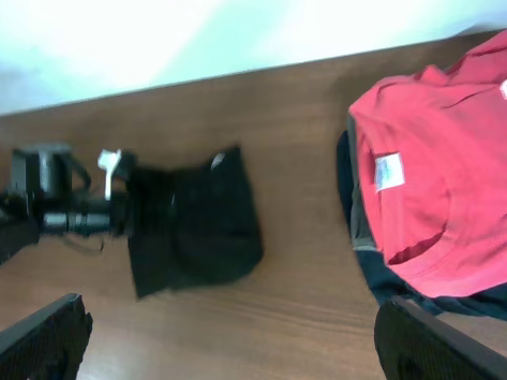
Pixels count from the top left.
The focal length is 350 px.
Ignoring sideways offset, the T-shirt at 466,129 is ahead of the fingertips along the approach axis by 0.286 meters.
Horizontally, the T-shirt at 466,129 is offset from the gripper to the right.
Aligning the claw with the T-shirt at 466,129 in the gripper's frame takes 0.246 meters to the right and 0.026 meters down.
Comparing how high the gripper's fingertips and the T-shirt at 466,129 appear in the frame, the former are lower.
